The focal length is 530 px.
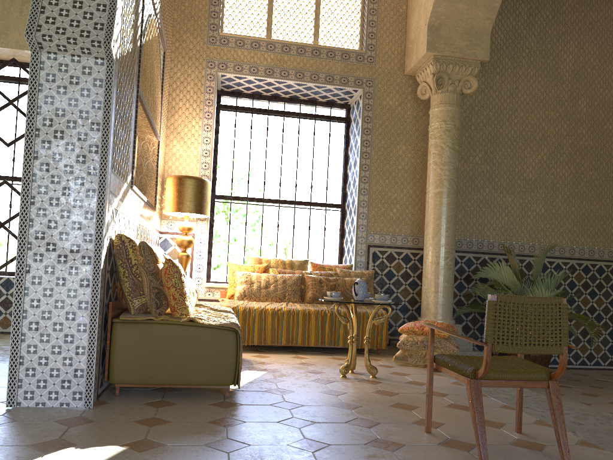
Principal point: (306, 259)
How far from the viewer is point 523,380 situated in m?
3.99

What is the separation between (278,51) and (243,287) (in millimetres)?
4572

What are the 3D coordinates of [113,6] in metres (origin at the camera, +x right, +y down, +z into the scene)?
(-1.71, -2.24, 4.69)

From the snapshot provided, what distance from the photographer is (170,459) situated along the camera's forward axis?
3.52m

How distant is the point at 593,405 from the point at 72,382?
272 inches

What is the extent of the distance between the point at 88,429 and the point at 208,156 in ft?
21.6

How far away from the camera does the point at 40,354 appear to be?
15.1ft

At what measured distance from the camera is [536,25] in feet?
36.2

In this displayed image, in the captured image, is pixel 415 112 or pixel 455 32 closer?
pixel 455 32

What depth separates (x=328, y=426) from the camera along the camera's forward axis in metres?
4.50

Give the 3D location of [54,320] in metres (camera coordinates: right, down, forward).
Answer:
(-2.19, 0.53, 4.62)

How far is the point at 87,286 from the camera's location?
467 centimetres

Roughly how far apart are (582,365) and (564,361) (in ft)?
27.1

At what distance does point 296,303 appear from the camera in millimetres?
9115

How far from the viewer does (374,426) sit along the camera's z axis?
457cm

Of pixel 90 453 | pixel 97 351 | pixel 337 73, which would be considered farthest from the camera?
pixel 337 73

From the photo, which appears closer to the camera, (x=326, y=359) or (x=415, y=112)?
(x=326, y=359)

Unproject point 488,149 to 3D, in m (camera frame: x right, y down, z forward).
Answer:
(3.71, -2.24, 10.78)

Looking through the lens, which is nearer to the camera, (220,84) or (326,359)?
(326,359)

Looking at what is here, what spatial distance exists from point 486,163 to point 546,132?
152cm

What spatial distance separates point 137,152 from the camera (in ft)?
26.6

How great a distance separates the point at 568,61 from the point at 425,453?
1023 cm

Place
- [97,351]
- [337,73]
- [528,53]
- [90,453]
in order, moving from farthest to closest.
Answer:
[528,53] → [337,73] → [97,351] → [90,453]
